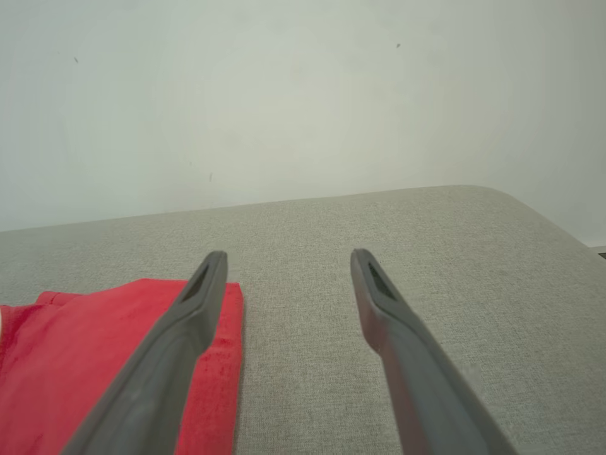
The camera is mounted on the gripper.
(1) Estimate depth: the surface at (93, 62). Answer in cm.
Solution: 56.5 centimeters.
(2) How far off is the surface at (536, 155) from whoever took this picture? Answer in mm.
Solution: 661 millimeters.
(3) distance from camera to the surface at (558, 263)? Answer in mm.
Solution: 308 millimeters.
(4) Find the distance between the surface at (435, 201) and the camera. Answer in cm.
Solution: 44.9 centimeters.
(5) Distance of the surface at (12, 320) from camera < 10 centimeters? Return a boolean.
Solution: False
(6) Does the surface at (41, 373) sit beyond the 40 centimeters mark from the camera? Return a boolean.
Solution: False
